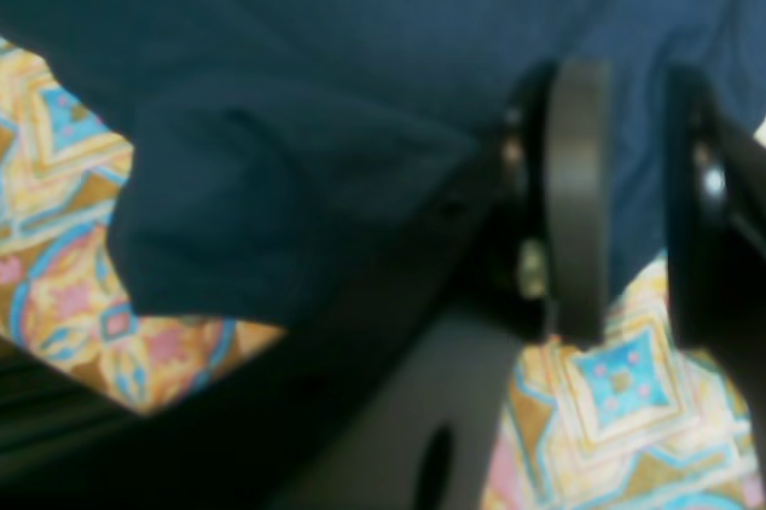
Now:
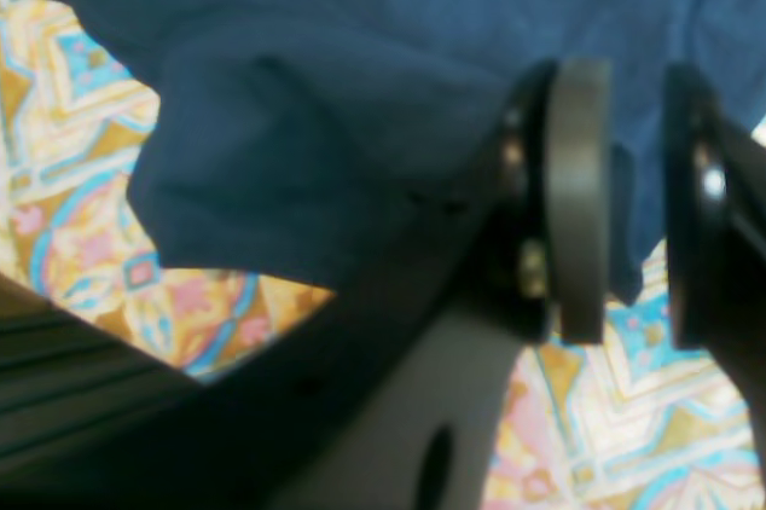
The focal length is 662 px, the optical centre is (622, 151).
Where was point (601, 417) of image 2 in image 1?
[569, 463]
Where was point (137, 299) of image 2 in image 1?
[112, 350]
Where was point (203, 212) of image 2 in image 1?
[182, 264]
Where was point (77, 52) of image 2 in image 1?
[61, 105]
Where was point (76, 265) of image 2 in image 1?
[54, 316]
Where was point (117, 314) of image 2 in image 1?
[93, 365]
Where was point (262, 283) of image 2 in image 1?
[239, 332]
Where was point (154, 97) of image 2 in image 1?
[130, 149]
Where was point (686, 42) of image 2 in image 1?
[652, 100]
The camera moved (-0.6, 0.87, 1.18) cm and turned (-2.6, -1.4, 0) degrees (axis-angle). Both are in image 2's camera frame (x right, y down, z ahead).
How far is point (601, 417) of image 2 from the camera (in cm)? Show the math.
In image 1: (569, 463)
Lens distortion: small
Corrected for the turn = (569, 463) rotated by (2.6, 1.4, 0) degrees = (586, 427)
Parallax in x = 586 - 601 = -15 px
Pixels from centre = 586 - 622 = -36 px
Depth = (focal length · move right - pixels from centre · move ahead) / parallax = (662 · (-0.6) - (-36) · 1.18) / (-15) = (-397.2 - (-42.48)) / (-15) = -354.72 / (-15) = 23.6 cm
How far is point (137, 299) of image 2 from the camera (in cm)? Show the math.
In image 1: (112, 350)
Lens distortion: small
Corrected for the turn = (112, 350) rotated by (2.6, 1.4, 0) degrees = (143, 314)
Parallax in y = 314 - 299 = 15 px
Pixels from centre = 314 - 151 = 163 px
Depth = (focal length · move down - pixels from centre · move ahead) / parallax = (662 · 0.87 - 163 · 1.18) / 15 = (575.94 - 192.34) / 15 = 383.6 / 15 = 25.6 cm
